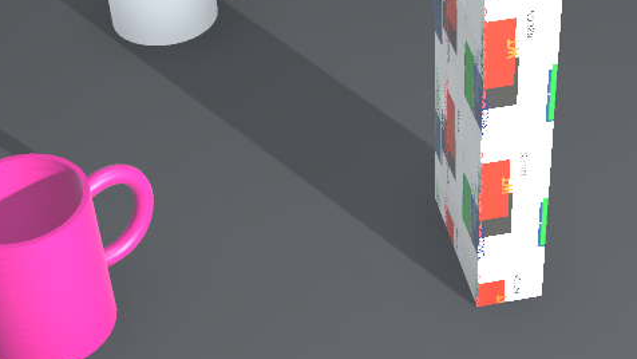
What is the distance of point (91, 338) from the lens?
652mm

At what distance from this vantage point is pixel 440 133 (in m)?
0.683

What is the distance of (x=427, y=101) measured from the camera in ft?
2.621

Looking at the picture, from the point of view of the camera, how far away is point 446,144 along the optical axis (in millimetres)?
674

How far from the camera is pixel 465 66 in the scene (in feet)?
1.975

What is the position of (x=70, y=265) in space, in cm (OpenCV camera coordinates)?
(-11.7, 4.1, 61.8)

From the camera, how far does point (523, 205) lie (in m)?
0.625

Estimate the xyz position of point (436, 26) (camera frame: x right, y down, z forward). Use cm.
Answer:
(5.9, -7.7, 64.9)

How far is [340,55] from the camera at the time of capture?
84.1 cm

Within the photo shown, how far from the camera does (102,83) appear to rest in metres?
0.833

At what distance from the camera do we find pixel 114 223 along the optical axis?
0.730 m
